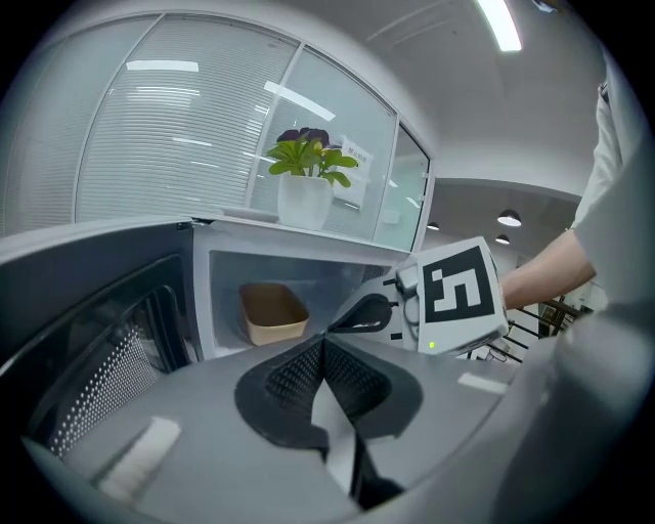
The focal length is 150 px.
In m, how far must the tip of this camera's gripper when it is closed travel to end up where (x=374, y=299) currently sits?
0.091

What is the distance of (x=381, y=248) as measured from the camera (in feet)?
0.785

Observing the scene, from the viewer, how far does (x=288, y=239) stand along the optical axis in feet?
0.551

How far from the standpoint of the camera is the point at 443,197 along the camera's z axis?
2.206m

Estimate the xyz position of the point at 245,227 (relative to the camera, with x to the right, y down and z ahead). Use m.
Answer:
(-0.080, -0.032, 0.143)

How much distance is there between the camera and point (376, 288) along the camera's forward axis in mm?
185

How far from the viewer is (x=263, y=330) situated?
0.732 feet

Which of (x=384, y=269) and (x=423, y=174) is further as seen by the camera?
(x=423, y=174)

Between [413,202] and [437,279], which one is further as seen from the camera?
[413,202]

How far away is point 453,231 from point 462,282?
13.295 ft

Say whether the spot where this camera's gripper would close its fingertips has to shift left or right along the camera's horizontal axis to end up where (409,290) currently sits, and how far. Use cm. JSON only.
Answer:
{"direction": "right", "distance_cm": 6.9}

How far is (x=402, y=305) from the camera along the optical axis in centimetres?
14.6

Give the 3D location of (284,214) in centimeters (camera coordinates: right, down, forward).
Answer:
(-5.6, -6.2, 20.1)

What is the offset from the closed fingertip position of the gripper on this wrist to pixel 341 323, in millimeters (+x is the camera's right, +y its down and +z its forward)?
(14, 33, 88)

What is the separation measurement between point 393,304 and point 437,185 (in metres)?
2.820

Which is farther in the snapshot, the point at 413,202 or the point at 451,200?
the point at 451,200

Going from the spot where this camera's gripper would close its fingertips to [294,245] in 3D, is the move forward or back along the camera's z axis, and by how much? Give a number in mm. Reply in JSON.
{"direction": "forward", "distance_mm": 63}

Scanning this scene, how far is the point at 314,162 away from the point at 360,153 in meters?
1.192

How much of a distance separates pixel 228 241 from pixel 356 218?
1.217 metres

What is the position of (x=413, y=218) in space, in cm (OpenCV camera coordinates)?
(117.7, -54.8, 184.2)

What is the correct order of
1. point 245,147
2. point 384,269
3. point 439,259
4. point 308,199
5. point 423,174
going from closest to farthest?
point 439,259, point 308,199, point 384,269, point 245,147, point 423,174

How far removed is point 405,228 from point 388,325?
1.927m

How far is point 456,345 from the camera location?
0.075 meters

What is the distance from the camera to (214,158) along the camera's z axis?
24.16 inches

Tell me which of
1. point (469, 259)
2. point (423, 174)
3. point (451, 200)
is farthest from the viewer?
point (451, 200)

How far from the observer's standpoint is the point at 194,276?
12.8 cm

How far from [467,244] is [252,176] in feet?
3.109
